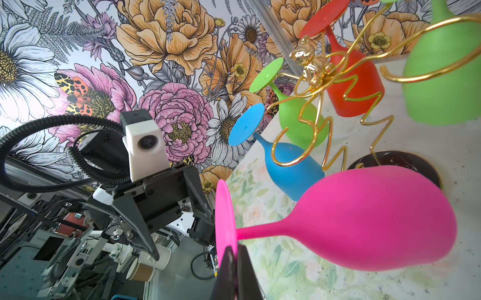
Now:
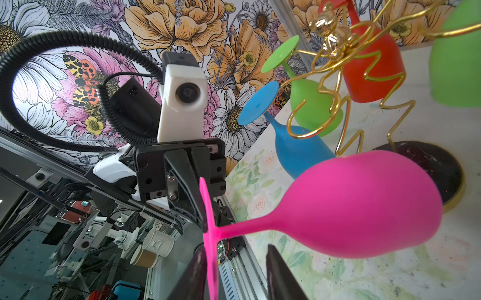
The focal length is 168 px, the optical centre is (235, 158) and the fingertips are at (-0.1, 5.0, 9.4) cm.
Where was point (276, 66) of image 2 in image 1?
[263, 87]
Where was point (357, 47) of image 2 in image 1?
[334, 75]
